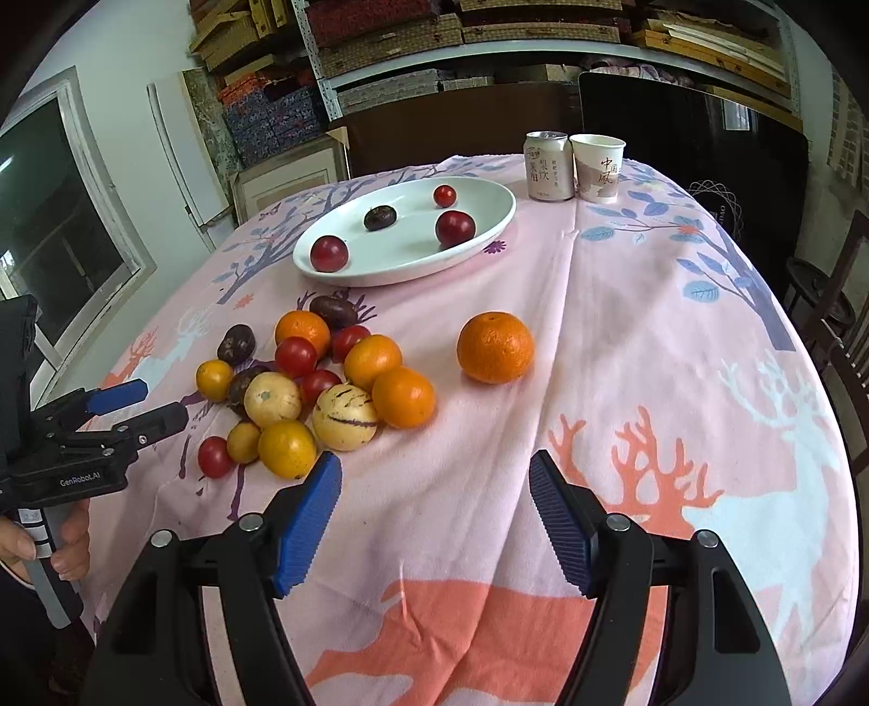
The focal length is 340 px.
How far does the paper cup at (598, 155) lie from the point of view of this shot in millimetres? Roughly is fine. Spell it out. Two hundred ninety-eight millimetres.
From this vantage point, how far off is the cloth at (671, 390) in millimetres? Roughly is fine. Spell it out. One hundred sixty-nine millimetres.
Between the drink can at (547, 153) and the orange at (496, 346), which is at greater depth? The drink can.
